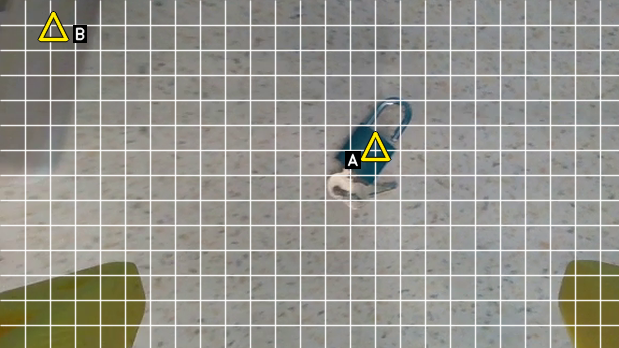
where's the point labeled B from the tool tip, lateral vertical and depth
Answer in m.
left: 0.124; up: 0.033; forward: 0.106

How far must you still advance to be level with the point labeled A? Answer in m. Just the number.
0.130

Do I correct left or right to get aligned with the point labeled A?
right

